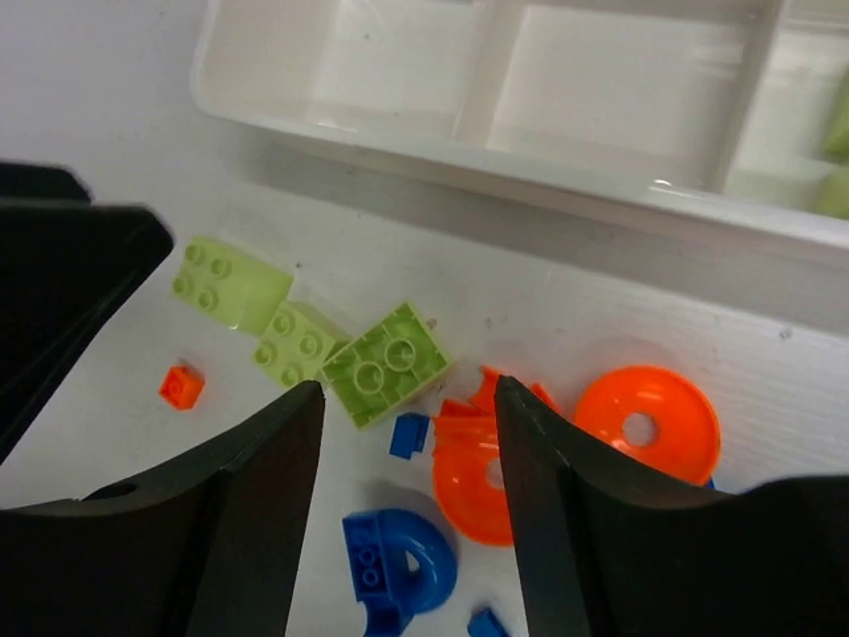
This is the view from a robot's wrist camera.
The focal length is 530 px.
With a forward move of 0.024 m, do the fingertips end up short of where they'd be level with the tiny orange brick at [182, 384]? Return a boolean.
true
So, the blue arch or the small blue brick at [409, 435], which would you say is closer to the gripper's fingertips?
small blue brick
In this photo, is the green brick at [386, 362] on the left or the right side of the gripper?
left
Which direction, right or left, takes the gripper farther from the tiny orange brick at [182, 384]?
right
